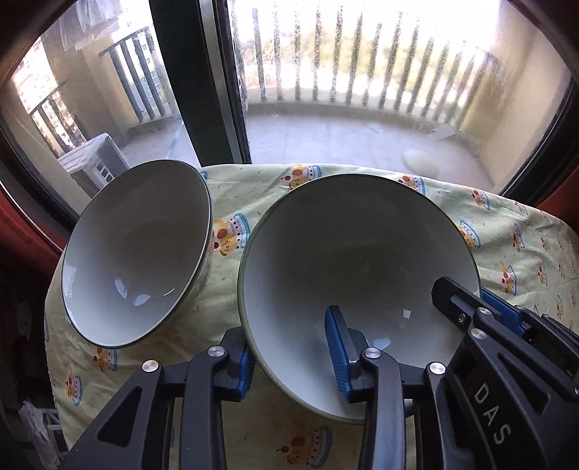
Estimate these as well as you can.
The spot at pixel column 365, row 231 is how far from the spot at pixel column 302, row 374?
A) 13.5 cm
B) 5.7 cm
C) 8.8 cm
C
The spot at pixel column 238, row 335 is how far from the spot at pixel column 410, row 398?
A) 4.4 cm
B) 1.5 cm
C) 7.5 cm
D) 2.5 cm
C
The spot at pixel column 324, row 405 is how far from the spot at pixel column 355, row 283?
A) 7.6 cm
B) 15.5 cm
A
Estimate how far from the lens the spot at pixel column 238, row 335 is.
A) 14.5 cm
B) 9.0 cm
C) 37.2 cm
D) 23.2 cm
B
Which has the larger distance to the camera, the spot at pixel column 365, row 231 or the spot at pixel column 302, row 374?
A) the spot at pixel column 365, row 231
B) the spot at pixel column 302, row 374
A
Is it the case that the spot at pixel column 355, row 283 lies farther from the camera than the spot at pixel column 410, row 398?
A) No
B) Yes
B
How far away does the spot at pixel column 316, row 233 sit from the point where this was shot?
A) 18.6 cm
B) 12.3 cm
B
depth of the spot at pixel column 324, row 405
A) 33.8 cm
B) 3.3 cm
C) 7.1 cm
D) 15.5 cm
C
